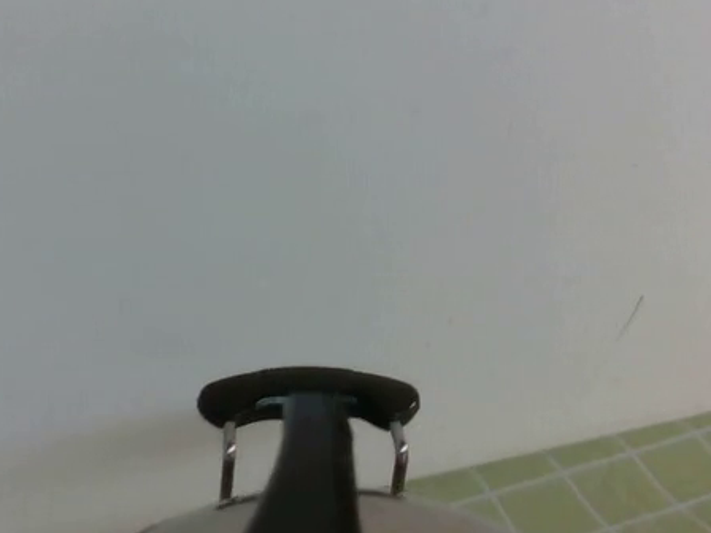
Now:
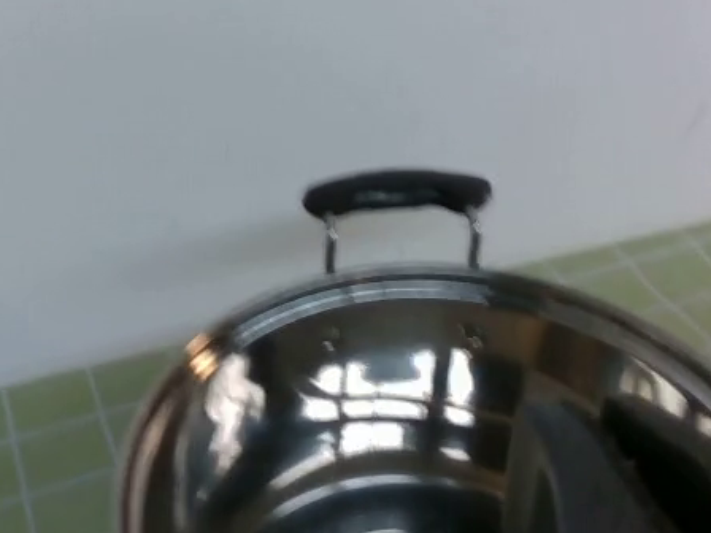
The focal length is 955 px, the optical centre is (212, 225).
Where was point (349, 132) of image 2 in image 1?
[262, 321]
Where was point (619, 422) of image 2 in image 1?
on the gripper
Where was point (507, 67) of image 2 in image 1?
[433, 259]
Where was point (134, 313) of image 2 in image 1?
[4, 521]
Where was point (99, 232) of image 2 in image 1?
out of view
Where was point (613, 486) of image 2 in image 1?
on the gripper
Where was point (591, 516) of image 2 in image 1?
on the gripper
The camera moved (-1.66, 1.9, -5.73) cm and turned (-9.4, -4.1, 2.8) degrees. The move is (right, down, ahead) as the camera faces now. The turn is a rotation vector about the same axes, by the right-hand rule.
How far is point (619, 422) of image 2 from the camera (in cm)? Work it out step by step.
Match in image 1: it moves with the camera, so can't triangulate
Depth by eye: about 10.4 cm
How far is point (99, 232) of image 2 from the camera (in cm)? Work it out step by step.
Match in image 1: out of view, so can't triangulate
Depth by eye: about 51.8 cm
